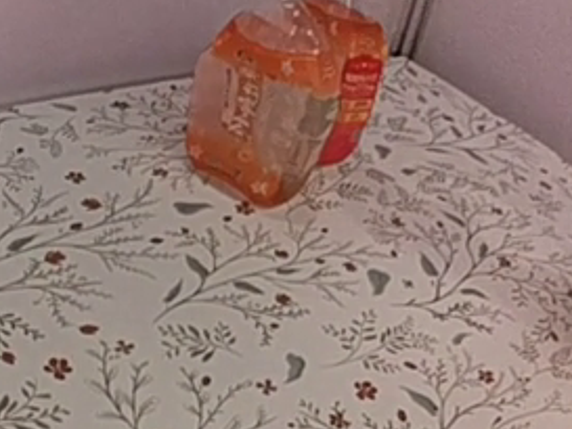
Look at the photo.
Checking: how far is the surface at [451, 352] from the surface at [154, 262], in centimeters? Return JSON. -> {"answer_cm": 22.8}
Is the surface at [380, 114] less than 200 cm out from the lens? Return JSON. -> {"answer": true}
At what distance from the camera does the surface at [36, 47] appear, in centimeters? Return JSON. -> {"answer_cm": 66.5}
